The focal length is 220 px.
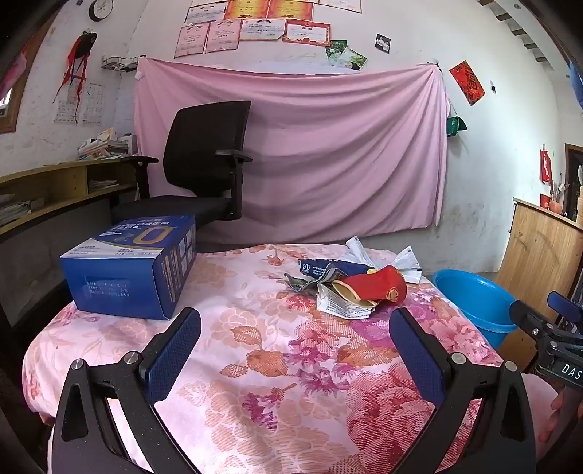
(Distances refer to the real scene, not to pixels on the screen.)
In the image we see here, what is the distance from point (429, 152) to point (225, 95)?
1204 millimetres

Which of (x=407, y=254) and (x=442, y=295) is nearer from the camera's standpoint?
(x=442, y=295)

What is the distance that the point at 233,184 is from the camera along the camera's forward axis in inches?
31.09

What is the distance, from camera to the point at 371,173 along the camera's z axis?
1.143m

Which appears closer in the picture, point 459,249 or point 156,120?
point 156,120

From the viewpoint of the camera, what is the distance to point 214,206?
749 mm

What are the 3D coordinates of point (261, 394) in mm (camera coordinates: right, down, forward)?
(-22, 104, 130)

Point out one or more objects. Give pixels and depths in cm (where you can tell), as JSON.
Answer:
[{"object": "crushed red paper carton", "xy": [379, 286], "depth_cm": 22.5}, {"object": "floral cloth", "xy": [276, 360], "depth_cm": 16.8}, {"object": "white printed leaflet", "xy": [342, 308], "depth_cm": 22.6}, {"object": "blue printed box", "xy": [134, 265], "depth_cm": 17.4}, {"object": "dark blue wrapper", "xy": [328, 268]}]

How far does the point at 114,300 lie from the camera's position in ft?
0.587

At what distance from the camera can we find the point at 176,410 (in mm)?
99

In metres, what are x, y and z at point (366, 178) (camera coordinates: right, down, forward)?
(0.407, -0.372, 1.152)

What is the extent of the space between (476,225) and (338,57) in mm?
1595

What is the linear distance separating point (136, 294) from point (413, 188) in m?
1.380

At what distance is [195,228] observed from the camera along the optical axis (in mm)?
347

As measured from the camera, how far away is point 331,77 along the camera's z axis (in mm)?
945

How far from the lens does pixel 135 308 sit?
188 millimetres

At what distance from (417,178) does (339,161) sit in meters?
0.497

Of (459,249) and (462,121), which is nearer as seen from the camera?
(462,121)
